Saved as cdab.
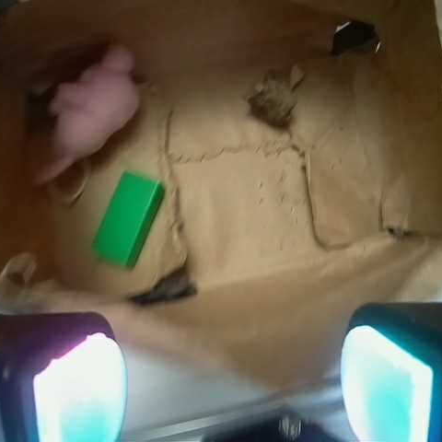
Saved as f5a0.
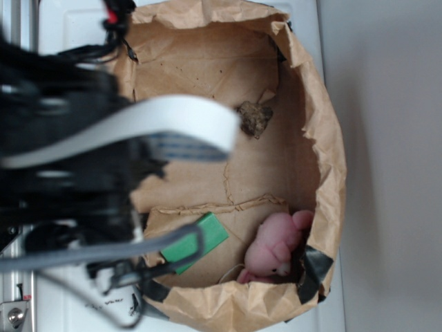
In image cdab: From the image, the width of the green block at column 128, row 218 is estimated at 3 centimeters.
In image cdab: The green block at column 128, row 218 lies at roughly 21 centimeters from the camera.
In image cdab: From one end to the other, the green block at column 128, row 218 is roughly 7 centimeters.
